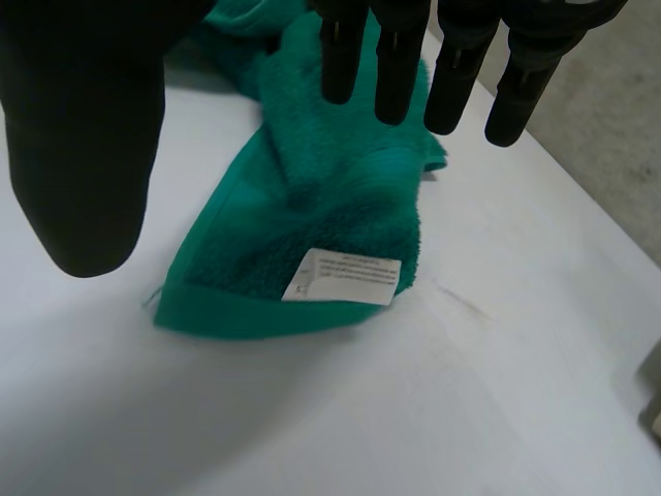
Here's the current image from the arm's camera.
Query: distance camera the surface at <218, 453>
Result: about 0.151 m
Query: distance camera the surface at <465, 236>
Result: about 0.338 m
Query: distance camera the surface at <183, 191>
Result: about 0.219 m
